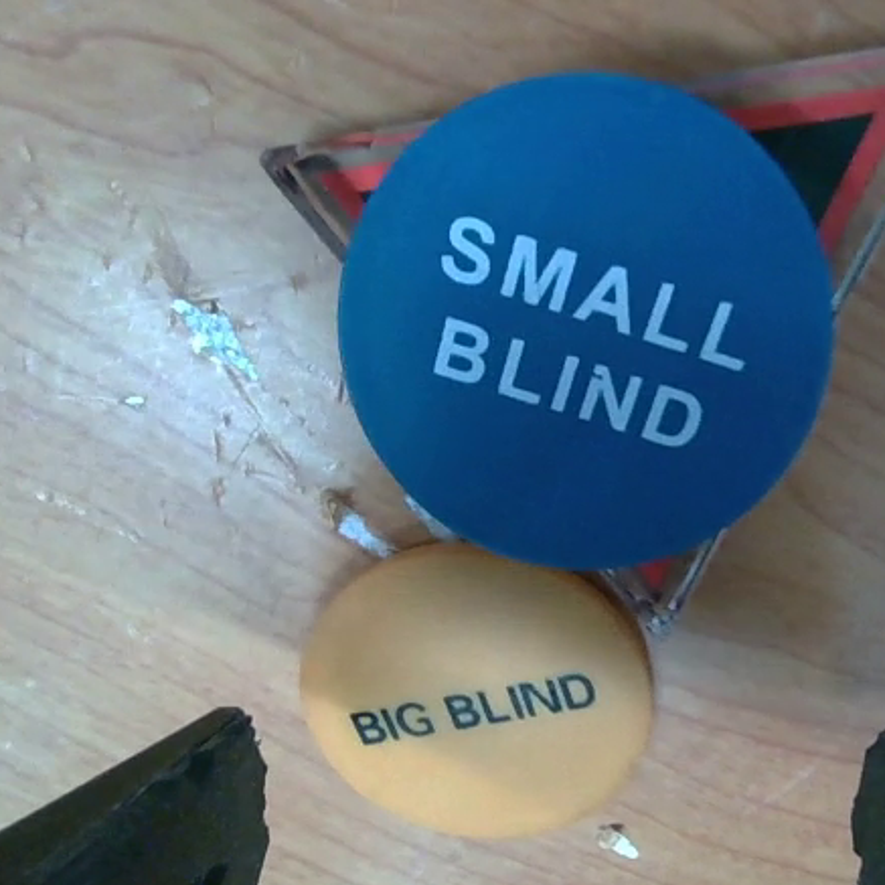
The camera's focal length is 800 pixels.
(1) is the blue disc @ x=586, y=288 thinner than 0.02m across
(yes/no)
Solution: No
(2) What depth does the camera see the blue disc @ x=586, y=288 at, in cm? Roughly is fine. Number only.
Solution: 7
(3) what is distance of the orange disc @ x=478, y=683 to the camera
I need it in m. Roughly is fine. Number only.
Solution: 0.11
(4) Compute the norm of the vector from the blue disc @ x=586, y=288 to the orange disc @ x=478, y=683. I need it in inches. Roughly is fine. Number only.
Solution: 2
